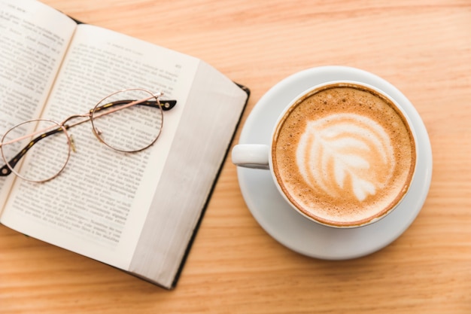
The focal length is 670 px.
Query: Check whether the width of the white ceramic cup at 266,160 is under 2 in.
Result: No
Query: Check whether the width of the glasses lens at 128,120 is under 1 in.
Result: No
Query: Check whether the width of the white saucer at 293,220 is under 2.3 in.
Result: No
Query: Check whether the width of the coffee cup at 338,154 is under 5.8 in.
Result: Yes
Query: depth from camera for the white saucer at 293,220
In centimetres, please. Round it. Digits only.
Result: 48
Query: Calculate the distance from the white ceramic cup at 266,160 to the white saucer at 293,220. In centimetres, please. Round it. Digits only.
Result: 6
